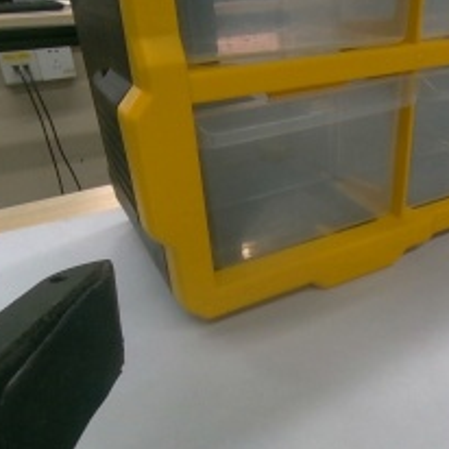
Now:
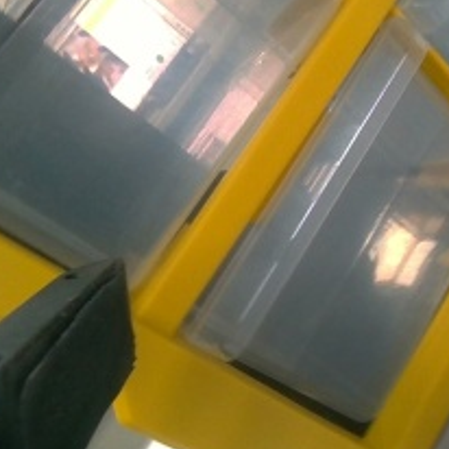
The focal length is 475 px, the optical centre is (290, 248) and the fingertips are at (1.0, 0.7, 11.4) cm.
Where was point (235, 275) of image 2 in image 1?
[235, 111]
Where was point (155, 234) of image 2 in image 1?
[218, 46]
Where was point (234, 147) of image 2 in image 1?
[299, 51]
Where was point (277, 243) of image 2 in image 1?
[271, 117]
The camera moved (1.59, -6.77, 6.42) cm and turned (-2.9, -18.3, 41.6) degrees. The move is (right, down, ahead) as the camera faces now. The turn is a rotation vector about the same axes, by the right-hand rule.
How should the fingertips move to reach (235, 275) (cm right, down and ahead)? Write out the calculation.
In image 1: (235, 111)
Lens distortion: small
Corrected for the turn = (235, 111) rotated by (2.9, 18.3, -41.6) degrees = (289, 108)
Disparity in y = 108 - 275 = -167 px
Pixels from centre = 108 - 248 = -140 px
Depth = (focal length · move down - pixels from centre · move ahead) / disparity = (475 · (-6.77) - (-140) · 6.42) / (-167) = (-3215.75 - (-898.8)) / (-167) = -2316.95 / (-167) = 13.9 cm
Right of the camera = (x - centre x) · depth / focal length = (235 - 290) · 13.9 / 475 = -1.6 cm
Down from the camera = (y - centre y) · depth / focal length = (275 - 248) · 13.9 / 475 = 0.8 cm
Offset = (right, down, depth) - fingertips = (-1.6, 0.8, 13.9) - (1.0, 0.7, 11.4) = (-2.6, 0.1, 2.5) cm
Would the fingertips close on that exact spot? no
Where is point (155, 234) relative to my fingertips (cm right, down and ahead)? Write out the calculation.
In image 1: (218, 46)
Lens distortion: small
Corrected for the turn = (218, 46) rotated by (2.9, 18.3, -41.6) degrees = (235, 73)
Disparity in y = 73 - 234 = -161 px
Pixels from centre = 73 - 248 = -175 px
Depth = (focal length · move down - pixels from centre · move ahead) / disparity = (475 · (-6.77) - (-175) · 6.42) / (-161) = (-3215.75 - (-1123.5)) / (-161) = -2092.25 / (-161) = 13.0 cm
Right of the camera = (x - centre x) · depth / focal length = (155 - 290) · 13.0 / 475 = -3.7 cm
Down from the camera = (y - centre y) · depth / focal length = (234 - 248) · 13.0 / 475 = -0.4 cm
Offset = (right, down, depth) - fingertips = (-3.7, -0.4, 13.0) - (1.0, 0.7, 11.4) = (-4.7, -1.1, 1.6) cm
Would the fingertips close on that exact spot? no
